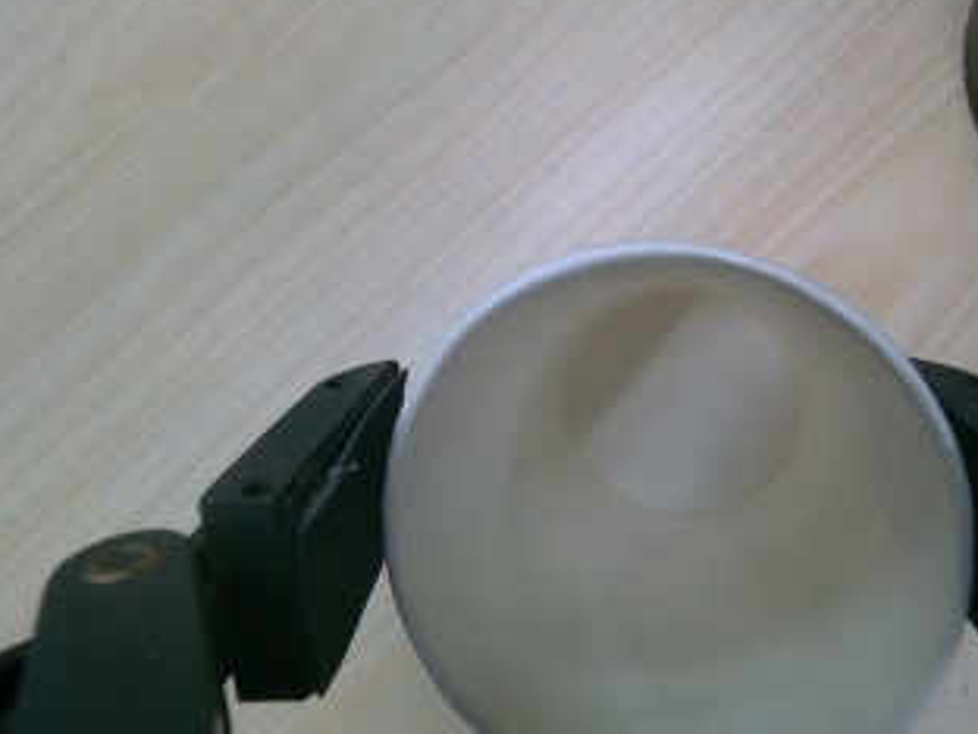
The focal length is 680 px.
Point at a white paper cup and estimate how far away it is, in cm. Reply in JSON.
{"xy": [678, 512], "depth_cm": 13.2}
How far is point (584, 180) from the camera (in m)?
0.173
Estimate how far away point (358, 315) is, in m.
0.171
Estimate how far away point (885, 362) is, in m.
0.079
